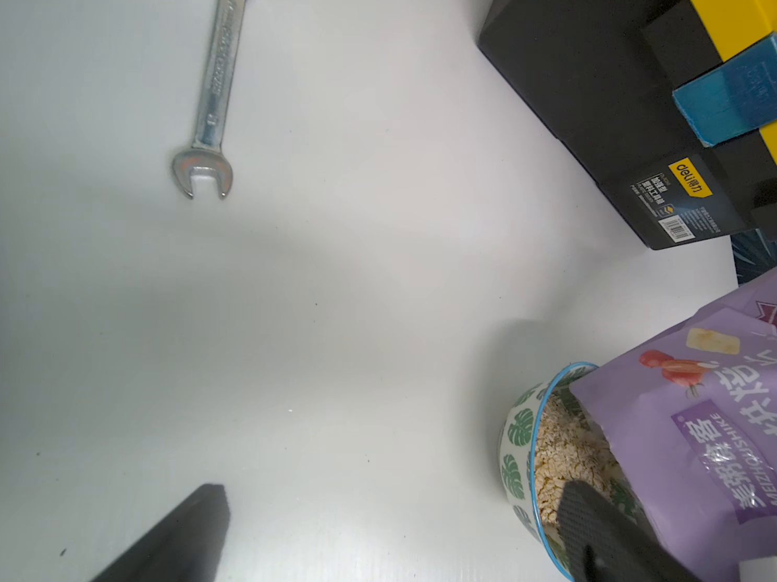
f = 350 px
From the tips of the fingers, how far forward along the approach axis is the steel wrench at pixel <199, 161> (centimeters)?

12.2 cm

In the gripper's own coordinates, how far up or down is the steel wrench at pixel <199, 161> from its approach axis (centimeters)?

up 6.6 cm

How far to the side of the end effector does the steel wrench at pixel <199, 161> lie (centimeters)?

left 9.5 cm

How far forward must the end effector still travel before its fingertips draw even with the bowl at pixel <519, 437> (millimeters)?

88 mm

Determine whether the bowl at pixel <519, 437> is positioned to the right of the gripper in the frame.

yep

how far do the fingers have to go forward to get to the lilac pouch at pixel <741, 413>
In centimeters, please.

7.7 cm

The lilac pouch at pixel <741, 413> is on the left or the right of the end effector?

right

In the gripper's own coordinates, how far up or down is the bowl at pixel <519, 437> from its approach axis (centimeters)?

down 7.5 cm

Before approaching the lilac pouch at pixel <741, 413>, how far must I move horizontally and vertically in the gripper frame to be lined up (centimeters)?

right 18.5 cm, down 4.7 cm

